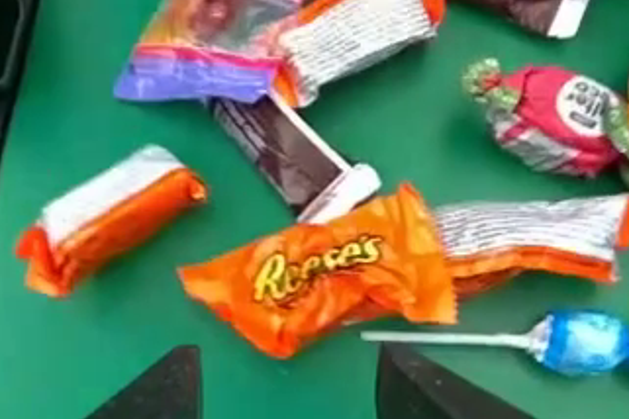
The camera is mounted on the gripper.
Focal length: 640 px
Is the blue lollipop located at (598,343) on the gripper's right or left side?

right

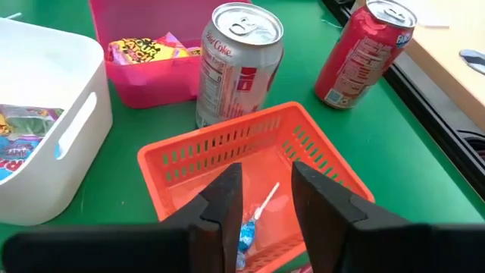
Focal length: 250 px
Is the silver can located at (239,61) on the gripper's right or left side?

left

